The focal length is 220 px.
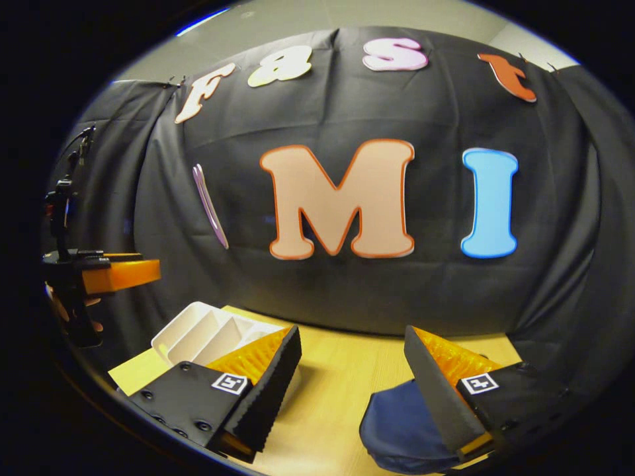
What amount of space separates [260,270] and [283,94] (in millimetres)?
608

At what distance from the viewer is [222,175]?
598 mm

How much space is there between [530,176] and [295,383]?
85.4cm

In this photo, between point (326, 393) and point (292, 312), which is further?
point (292, 312)

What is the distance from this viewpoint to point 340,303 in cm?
57.6

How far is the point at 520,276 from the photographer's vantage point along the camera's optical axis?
0.36 m

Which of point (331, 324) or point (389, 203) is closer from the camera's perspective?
point (389, 203)

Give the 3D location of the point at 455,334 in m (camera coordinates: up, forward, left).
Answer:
(-0.327, 0.470, -0.394)

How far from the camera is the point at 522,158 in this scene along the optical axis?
1.044 feet

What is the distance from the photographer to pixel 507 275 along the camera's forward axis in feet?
1.24

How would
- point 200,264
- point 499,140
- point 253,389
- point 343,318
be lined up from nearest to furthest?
1. point 253,389
2. point 499,140
3. point 343,318
4. point 200,264

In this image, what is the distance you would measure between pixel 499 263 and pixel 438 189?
0.878 ft

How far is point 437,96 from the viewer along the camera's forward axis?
0.36 metres

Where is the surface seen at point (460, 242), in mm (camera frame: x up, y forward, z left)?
(-9, 416, -330)

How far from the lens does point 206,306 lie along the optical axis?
1.681 ft

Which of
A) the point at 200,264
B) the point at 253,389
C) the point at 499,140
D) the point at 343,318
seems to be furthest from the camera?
the point at 200,264

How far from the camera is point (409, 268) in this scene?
475 mm

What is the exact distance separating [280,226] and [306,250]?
0.332 ft

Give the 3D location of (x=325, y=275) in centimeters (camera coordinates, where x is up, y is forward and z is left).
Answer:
(-11.3, 56.2, -2.1)

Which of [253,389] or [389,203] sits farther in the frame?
[389,203]

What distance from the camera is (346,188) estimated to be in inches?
18.78

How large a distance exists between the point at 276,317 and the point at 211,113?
0.85 meters

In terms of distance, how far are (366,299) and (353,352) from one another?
18.2 centimetres
